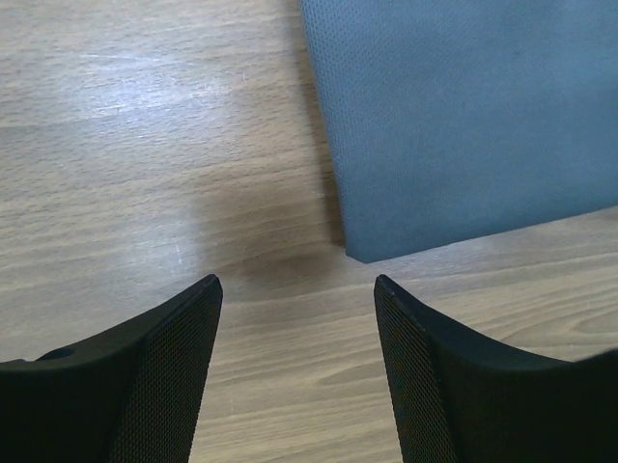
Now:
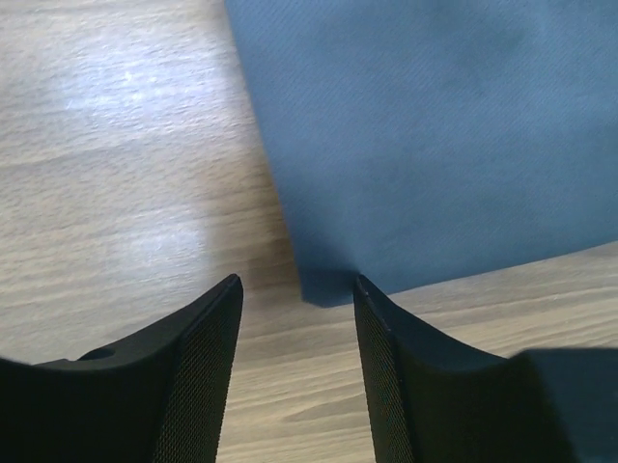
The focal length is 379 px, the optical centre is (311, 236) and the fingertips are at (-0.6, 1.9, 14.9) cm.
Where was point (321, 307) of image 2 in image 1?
[363, 263]
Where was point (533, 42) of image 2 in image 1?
[565, 7]
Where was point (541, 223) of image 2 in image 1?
[567, 179]
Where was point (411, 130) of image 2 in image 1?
[453, 88]
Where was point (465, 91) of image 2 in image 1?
[503, 51]
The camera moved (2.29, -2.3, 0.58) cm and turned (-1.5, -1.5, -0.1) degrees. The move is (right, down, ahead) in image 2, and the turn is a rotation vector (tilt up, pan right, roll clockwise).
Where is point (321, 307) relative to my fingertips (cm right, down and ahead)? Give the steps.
In image 1: (363, 263)
Lens distortion: small
Without the rotation = (363, 263) rotated by (1.5, 1.5, 0.1) degrees = (373, 253)
Shift in y = 253 - 307 = -54 px
Pixels from centre = 253 - 236 = 17 px
Depth = (focal length * move down - pixels from centre * move ahead) / shift = (379 * (-2.3) - 17 * 0.58) / (-54) = (-871.7 - 9.86) / (-54) = -881.56 / (-54) = 16.3 cm
Right of the camera = (x - centre x) * depth / focal length = (321 - 311) * 16.3 / 379 = 0.4 cm
Down from the camera = (y - centre y) * depth / focal length = (307 - 236) * 16.3 / 379 = 3.1 cm
Offset = (right, down, depth) - fingertips = (0.4, 3.1, 16.3) - (-0.6, 1.9, 14.9) = (1.0, 1.2, 1.4) cm
Between the fingers? no
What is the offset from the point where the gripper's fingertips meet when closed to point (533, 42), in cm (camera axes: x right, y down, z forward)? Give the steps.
In image 1: (565, 7)
Lens distortion: small
Without the rotation = (565, 7) rotated by (1.5, 1.5, 0.1) degrees = (584, -11)
Shift in y = -11 - 42 = -53 px
Pixels from centre = -11 - 236 = -247 px
Depth = (focal length * move down - pixels from centre * move ahead) / shift = (379 * (-2.3) - (-247) * 0.58) / (-53) = (-871.7 - (-143.26)) / (-53) = -728.44 / (-53) = 13.7 cm
Right of the camera = (x - centre x) * depth / focal length = (533 - 311) * 13.7 / 379 = 8.0 cm
Down from the camera = (y - centre y) * depth / focal length = (42 - 236) * 13.7 / 379 = -7.0 cm
Offset = (right, down, depth) - fingertips = (8.0, -7.0, 13.7) - (-0.6, 1.9, 14.9) = (8.6, -8.9, -1.2) cm
Between the fingers? no
